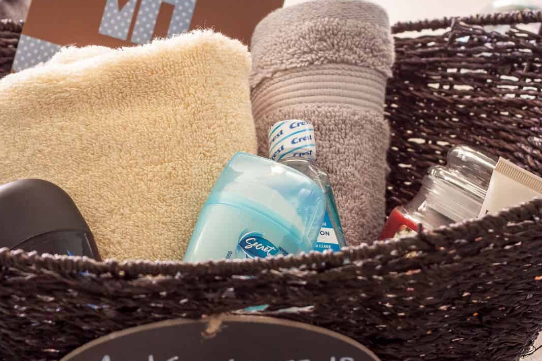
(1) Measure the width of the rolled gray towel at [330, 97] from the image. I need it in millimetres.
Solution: 83 millimetres
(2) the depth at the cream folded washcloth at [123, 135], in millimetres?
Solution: 650 millimetres
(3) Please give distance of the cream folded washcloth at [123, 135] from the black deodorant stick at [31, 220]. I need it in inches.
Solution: 3.2 inches
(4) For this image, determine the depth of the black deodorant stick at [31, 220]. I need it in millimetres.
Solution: 595 millimetres
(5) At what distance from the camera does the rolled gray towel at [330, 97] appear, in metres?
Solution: 0.705 metres
